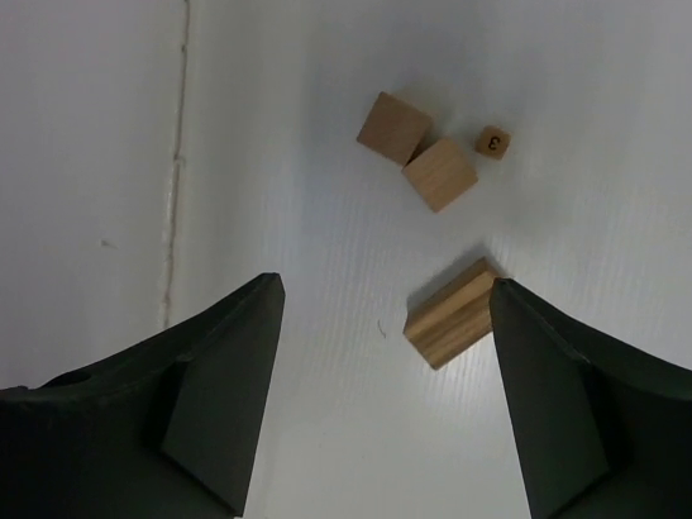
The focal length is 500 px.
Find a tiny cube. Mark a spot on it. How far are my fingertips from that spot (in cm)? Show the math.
Where the fingertips would meet: at (381, 293), depth: about 14.9 cm
Tiny cube: at (395, 129), depth: about 26.0 cm
Ahead = object depth - fingertip depth = 26.0 - 14.9 = 11.1 cm
Right of the fingertips: about 0.5 cm
Down from the fingertips: about -6.9 cm
Total distance = sqrt(ahead^2 + right^2 + down^2) = sqrt(11.1^2 + 0.5^2 + (-6.9)^2) = 13.1 cm
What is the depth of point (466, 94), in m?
0.28
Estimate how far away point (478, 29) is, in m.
0.27
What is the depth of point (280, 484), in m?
0.34
